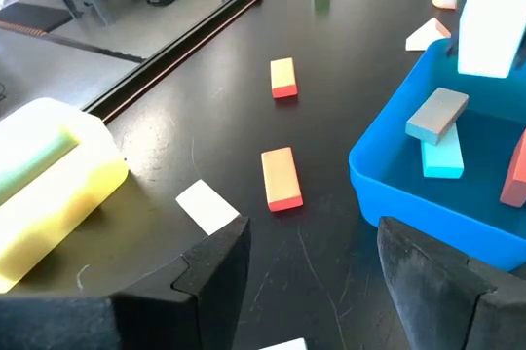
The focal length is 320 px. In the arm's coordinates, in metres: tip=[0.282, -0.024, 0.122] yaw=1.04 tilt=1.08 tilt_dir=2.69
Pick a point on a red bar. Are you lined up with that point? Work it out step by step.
Red bar: at (524, 167)
Going straight down, the gripper lands at: (335, 335)
Offset right in the picture ≈ 0.149 m
Offset up in the picture ≈ 0.100 m
Picture right, in the arm's axes = (cos(yaw), sin(yaw)) = (cos(1.04), sin(1.04)) = (0.506, 0.862)
Picture up, in the arm's axes = (-sin(yaw), cos(yaw)) = (-0.862, 0.506)
Move = offset right · picture right + offset up · picture up = 0.149 · (0.506, 0.862) + 0.100 · (-0.862, 0.506) = (-0.011, 0.179) m
Goal = tip + move = (0.282, -0.024) + (-0.011, 0.179) = (0.271, 0.155) m
Distance to move = √((-0.011)² + 0.179²) = 0.179 m
Lined up (within 0.02 m)? 0.179 ≥ 0.02, so no
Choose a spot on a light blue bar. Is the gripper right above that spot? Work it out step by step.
Light blue bar: at (443, 157)
Going straight down, the gripper lands at: (335, 335)
Offset right in the picture ≈ 0.101 m
Offset up in the picture ≈ 0.126 m
Picture right, in the arm's axes = (cos(yaw), sin(yaw)) = (cos(1.04), sin(1.04)) = (0.506, 0.862)
Picture up, in the arm's axes = (-sin(yaw), cos(yaw)) = (-0.862, 0.506)
Move = offset right · picture right + offset up · picture up = 0.101 · (0.506, 0.862) + 0.126 · (-0.862, 0.506) = (-0.058, 0.151) m
Goal = tip + move = (0.282, -0.024) + (-0.058, 0.151) = (0.224, 0.127) m
Distance to move = √((-0.058)² + 0.151²) = 0.162 m
Lined up (within 0.02 m)? 0.162 ≥ 0.02, so no
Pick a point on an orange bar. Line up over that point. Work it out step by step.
Orange bar: at (281, 179)
Going straight down, the gripper lands at: (335, 335)
Offset right in the picture ≈ -0.034 m
Offset up in the picture ≈ 0.124 m
Picture right, in the arm's axes = (cos(yaw), sin(yaw)) = (cos(1.04), sin(1.04)) = (0.506, 0.862)
Picture up, in the arm's axes = (-sin(yaw), cos(yaw)) = (-0.862, 0.506)
Move = offset right · picture right + offset up · picture up = -0.034 · (0.506, 0.862) + 0.124 · (-0.862, 0.506) = (-0.124, 0.033) m
Goal = tip + move = (0.282, -0.024) + (-0.124, 0.033) = (0.158, 0.009) m
Distance to move = √((-0.124)² + 0.033²) = 0.128 m
Already lined up (within 0.02 m)? 0.128 ≥ 0.02, so no
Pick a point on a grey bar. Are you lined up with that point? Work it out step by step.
Grey bar: at (438, 115)
Going straight down, the gripper lands at: (335, 335)
Offset right in the picture ≈ 0.104 m
Offset up in the picture ≈ 0.160 m
Picture right, in the arm's axes = (cos(yaw), sin(yaw)) = (cos(1.04), sin(1.04)) = (0.506, 0.862)
Picture up, in the arm's axes = (-sin(yaw), cos(yaw)) = (-0.862, 0.506)
Move = offset right · picture right + offset up · picture up = 0.104 · (0.506, 0.862) + 0.160 · (-0.862, 0.506) = (-0.085, 0.171) m
Goal = tip + move = (0.282, -0.024) + (-0.085, 0.171) = (0.197, 0.147) m
Distance to move = √((-0.085)² + 0.171²) = 0.191 m
Lined up (within 0.02 m)? 0.191 ≥ 0.02, so no
